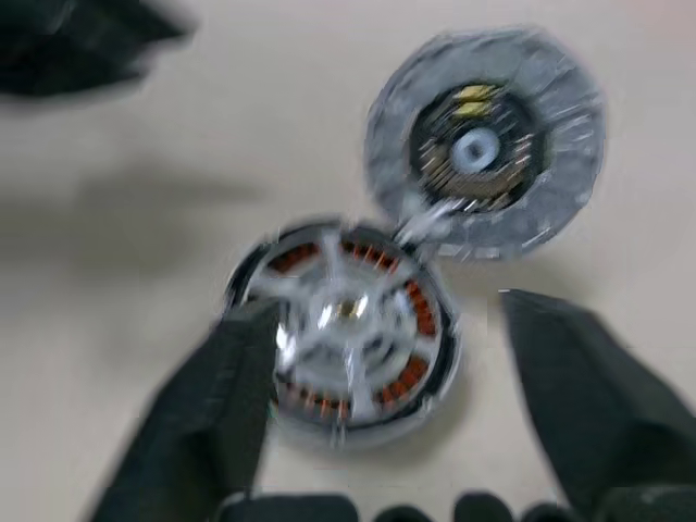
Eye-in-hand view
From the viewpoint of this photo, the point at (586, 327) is 0.077 m away.
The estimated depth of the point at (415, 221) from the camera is 0.179 m.
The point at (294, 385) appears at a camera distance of 0.159 m.
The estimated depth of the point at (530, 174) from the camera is 0.165 m.
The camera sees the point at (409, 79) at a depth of 0.169 m.
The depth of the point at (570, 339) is 0.076 m.
